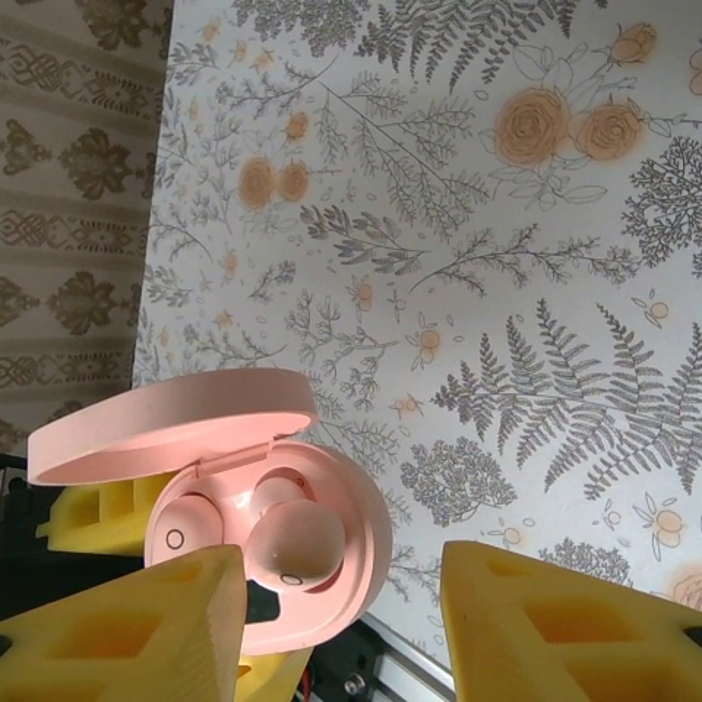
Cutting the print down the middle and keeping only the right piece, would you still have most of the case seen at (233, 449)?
no

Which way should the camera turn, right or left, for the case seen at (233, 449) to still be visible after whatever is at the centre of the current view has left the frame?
left

